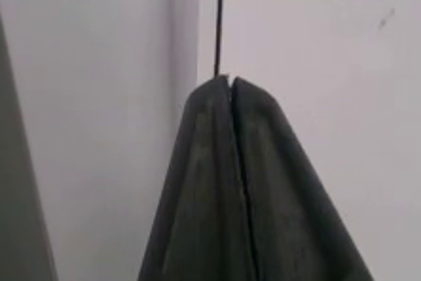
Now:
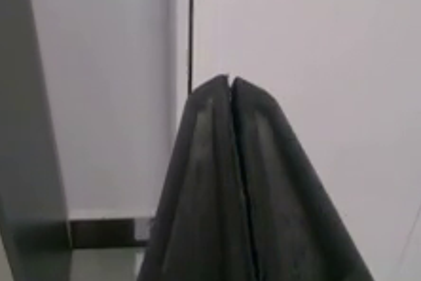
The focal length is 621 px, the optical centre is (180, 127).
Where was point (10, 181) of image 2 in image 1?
out of view
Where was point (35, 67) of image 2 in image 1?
[20, 158]
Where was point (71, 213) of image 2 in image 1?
out of view
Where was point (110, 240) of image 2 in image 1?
out of view
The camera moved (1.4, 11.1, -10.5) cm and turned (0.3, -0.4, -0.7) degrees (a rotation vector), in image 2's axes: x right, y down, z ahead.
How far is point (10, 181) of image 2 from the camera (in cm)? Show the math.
In image 1: out of view, so can't triangulate
Depth by eye ~ 65.2 cm
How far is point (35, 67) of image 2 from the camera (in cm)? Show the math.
In image 1: (20, 158)
Lens distortion: small
Without the rotation = (20, 158) rotated by (-0.3, 0.4, 0.7) degrees = (24, 159)
Shift in y = 159 - 67 = 92 px
Pixels from centre = 159 - 127 = 32 px
Depth = (focal length * move down - pixels from centre * move ahead) / shift = (621 * 11.1 - 32 * (-10.5)) / 92 = (6893.1 - (-336)) / 92 = 7229.1 / 92 = 78.6 cm
